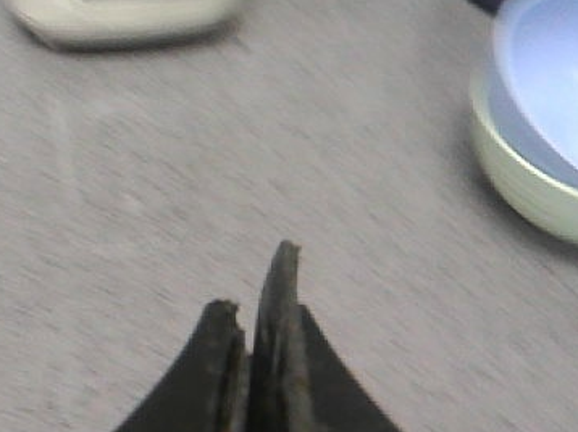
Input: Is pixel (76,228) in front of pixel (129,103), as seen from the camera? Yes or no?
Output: Yes
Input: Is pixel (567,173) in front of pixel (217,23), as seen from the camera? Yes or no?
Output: Yes
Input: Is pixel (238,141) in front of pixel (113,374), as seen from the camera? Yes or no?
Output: No
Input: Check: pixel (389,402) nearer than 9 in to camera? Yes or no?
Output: No
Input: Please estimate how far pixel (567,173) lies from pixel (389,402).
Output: About 5.3 in
